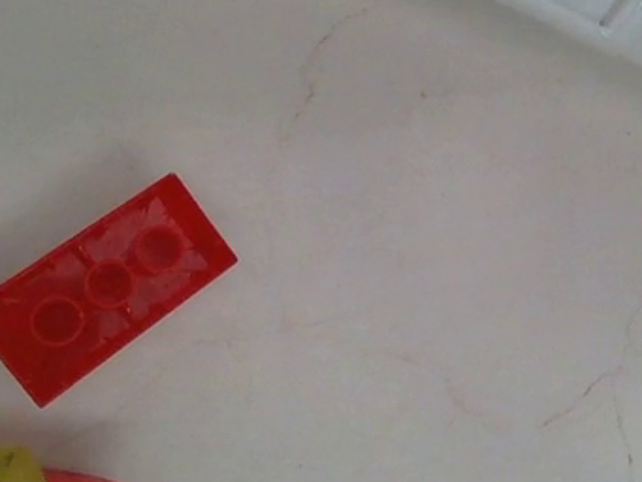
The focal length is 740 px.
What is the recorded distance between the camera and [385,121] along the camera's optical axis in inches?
10.35

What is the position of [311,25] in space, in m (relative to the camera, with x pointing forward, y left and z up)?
(0.257, 0.003, 0.075)

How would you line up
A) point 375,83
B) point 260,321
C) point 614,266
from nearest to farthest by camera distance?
point 260,321
point 375,83
point 614,266

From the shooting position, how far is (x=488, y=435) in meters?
0.265

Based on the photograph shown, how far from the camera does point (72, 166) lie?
0.744 ft

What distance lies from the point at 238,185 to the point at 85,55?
0.198 feet

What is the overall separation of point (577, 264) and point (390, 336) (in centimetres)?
8.6

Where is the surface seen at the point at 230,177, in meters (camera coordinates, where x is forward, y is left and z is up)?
(0.242, 0.029, 0.021)

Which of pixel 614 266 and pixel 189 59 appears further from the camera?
pixel 614 266

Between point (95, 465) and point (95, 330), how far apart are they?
4.4 centimetres

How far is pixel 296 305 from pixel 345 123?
6.5 centimetres

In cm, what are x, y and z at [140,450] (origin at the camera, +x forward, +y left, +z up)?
(22.6, 5.2, -6.1)

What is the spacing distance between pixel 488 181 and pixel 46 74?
15.5 centimetres

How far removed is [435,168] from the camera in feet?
0.879

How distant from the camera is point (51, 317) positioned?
0.202 meters

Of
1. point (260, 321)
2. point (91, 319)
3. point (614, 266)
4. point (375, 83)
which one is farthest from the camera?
point (614, 266)

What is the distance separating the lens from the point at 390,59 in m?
0.266

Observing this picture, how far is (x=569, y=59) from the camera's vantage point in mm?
294

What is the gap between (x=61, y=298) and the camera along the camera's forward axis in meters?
0.201

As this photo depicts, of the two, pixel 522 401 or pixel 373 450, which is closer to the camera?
pixel 373 450

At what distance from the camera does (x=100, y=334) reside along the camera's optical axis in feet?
0.675

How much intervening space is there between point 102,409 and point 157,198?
64mm

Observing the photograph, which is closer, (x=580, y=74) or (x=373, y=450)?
(x=373, y=450)
